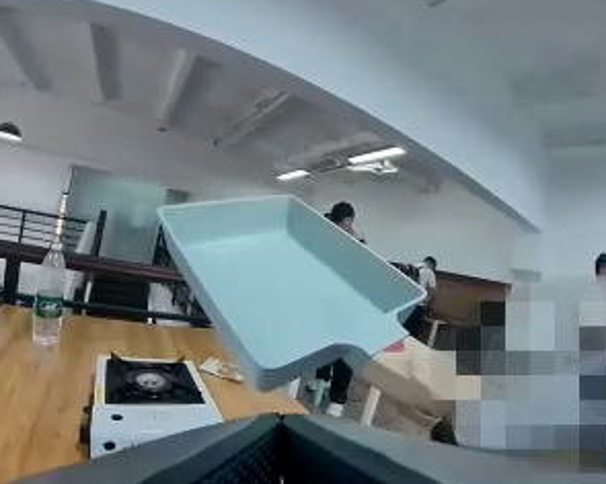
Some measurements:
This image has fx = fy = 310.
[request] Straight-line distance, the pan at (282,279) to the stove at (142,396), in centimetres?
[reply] I get 49.7 cm.
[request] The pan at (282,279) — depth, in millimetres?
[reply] Roughly 286 mm.
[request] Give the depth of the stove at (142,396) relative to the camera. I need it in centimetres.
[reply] Estimated at 54.7 cm.
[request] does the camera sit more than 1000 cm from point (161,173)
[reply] no
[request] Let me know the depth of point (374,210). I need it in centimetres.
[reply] Close to 595.9 cm.
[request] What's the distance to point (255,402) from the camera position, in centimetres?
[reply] The depth is 80.1 cm.
